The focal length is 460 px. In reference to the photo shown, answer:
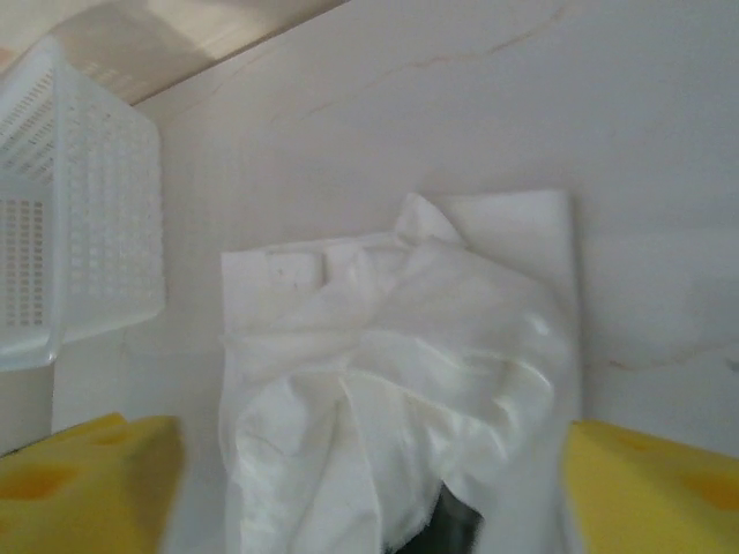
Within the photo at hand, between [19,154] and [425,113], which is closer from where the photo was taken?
[425,113]

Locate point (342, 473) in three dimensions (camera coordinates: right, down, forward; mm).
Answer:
(-13, 106, 244)

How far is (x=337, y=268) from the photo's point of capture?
297 millimetres

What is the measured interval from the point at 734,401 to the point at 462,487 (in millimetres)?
117

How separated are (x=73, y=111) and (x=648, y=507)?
1.386 ft

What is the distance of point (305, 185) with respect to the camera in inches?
12.57

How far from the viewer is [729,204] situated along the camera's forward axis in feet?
0.58

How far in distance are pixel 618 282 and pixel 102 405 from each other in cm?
51.8

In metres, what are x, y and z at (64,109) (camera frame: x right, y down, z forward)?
(-0.230, -0.127, 0.341)

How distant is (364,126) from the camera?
28.9cm

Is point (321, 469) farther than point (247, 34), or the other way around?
point (247, 34)

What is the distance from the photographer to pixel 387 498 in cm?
22.5

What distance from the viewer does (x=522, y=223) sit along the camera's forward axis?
0.23 m

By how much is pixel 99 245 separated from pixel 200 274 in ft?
0.26

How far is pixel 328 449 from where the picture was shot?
24.8 centimetres

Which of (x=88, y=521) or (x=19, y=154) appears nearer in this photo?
(x=88, y=521)

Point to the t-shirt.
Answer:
(393,358)

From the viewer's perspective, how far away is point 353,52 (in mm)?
297
